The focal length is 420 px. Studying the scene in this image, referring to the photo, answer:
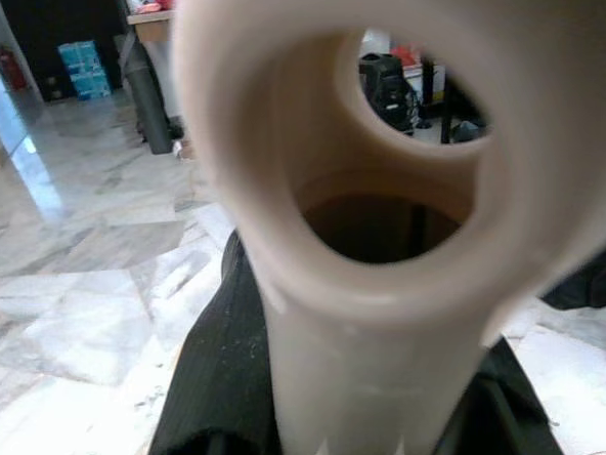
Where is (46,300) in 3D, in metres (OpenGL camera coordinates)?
(-0.821, -0.234, -1.315)

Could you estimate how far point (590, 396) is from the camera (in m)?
0.855

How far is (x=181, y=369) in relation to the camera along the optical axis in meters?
0.075

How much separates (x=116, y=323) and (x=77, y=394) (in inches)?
8.97

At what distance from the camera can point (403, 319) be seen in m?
0.046

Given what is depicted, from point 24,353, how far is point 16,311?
0.712 feet

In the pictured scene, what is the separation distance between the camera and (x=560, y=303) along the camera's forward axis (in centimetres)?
103.7

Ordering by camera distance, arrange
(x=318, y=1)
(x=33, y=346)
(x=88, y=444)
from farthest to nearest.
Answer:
1. (x=33, y=346)
2. (x=88, y=444)
3. (x=318, y=1)

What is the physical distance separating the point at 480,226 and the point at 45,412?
1.200 m

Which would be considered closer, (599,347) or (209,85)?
(209,85)

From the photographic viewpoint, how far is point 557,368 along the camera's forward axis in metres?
0.910

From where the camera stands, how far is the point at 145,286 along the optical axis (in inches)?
51.78

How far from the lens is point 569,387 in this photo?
0.874 metres

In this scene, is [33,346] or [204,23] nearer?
[204,23]

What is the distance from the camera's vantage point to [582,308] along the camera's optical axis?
1032mm

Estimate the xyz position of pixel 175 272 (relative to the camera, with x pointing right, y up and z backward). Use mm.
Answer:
(-419, -146, -1358)

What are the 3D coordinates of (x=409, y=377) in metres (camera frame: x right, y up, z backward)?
(0.013, -0.018, -0.050)

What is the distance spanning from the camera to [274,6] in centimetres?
4.4

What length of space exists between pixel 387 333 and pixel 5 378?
4.411ft

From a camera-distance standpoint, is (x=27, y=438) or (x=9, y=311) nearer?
(x=27, y=438)

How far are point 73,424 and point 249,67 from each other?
1.134 m

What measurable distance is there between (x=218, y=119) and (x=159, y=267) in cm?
143.2

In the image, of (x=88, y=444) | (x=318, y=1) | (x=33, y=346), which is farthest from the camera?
(x=33, y=346)
